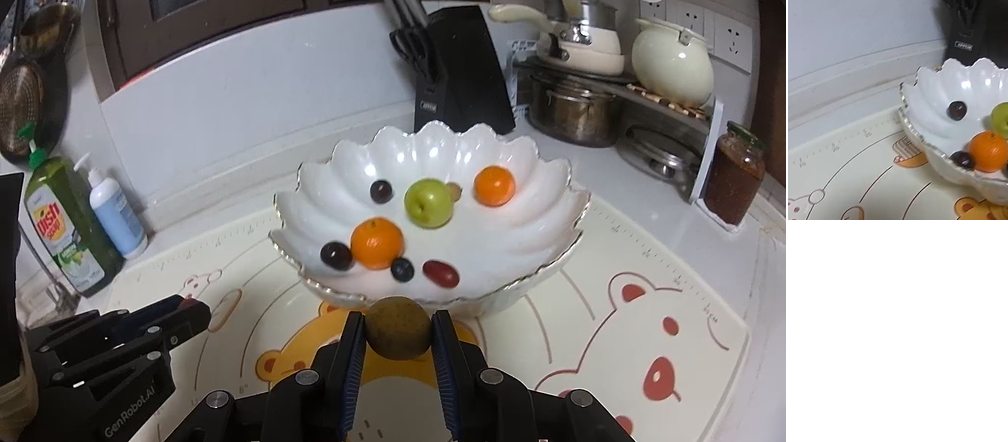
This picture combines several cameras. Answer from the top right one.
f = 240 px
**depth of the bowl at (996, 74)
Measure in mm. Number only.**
369

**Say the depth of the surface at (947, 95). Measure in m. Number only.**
0.354

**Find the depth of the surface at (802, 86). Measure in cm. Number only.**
38.6

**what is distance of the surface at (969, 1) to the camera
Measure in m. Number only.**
0.392

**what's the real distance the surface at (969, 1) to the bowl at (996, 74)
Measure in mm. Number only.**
149

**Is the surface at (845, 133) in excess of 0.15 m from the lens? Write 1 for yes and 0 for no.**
1

